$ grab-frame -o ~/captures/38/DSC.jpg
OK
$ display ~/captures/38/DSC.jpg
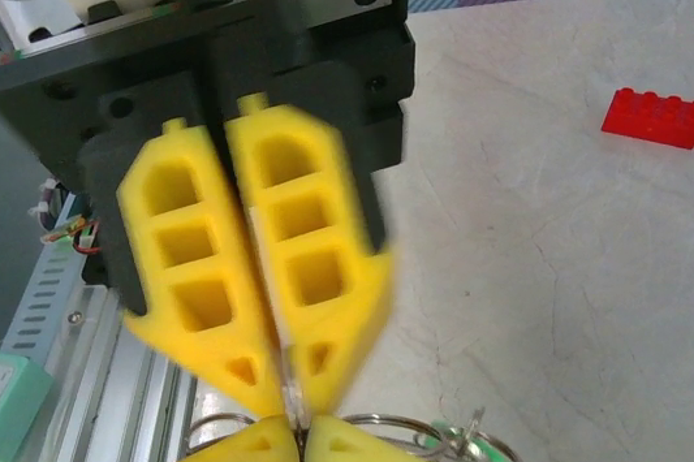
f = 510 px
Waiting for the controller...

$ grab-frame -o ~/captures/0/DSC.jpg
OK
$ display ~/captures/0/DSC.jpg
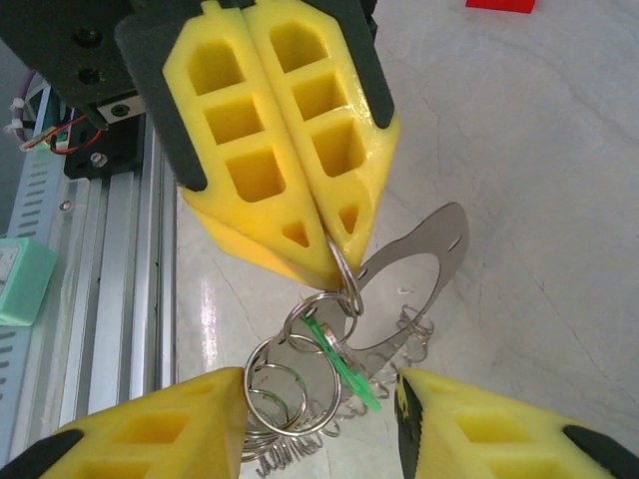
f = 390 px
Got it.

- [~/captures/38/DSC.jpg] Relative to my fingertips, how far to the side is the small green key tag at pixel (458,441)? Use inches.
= 3.4 to the right
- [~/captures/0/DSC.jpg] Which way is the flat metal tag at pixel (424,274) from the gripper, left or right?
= right
